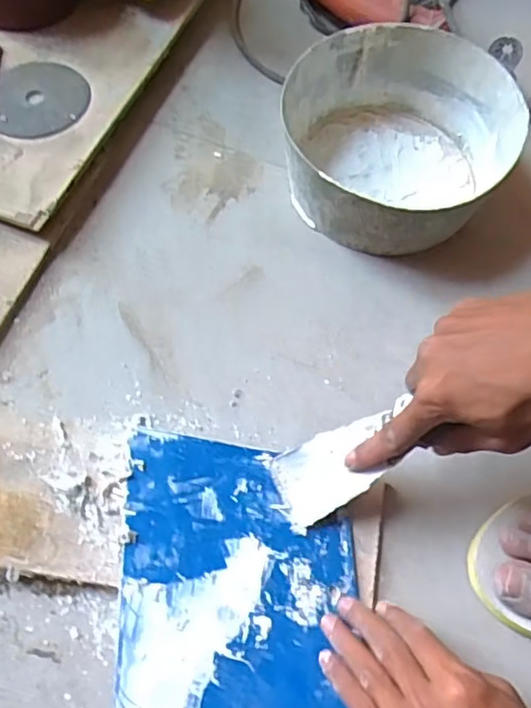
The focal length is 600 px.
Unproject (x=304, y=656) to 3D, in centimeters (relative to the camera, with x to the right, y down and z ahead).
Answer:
(2.4, 18.4, 35.9)

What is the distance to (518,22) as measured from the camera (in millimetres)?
666

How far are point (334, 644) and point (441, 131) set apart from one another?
45.5 cm

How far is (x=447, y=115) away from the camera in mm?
566

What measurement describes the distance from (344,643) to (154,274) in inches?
12.00

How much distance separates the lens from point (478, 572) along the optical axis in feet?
1.261

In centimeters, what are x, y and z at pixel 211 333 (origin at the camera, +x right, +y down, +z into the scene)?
(-4.2, -1.5, 46.9)

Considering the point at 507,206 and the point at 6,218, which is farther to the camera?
the point at 507,206

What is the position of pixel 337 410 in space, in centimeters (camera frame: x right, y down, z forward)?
(5.3, 4.2, 44.5)

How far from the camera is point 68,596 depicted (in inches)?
14.75

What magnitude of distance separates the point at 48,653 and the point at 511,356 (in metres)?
0.320

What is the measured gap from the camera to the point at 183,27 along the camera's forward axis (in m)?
0.573

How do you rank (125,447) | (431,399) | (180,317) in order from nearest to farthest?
1. (431,399)
2. (125,447)
3. (180,317)

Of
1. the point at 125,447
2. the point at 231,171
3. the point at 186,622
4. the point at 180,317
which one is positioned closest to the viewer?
the point at 186,622

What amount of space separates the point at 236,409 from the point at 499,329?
19.6 cm

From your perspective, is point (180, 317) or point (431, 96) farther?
point (431, 96)

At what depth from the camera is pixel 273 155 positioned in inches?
21.65

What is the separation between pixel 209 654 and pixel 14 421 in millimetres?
202

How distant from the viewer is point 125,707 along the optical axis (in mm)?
336

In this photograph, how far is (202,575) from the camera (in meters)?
0.373

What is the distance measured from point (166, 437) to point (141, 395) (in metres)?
0.046

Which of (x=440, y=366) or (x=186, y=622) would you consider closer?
(x=440, y=366)

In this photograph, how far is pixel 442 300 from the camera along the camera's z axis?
19.79 inches
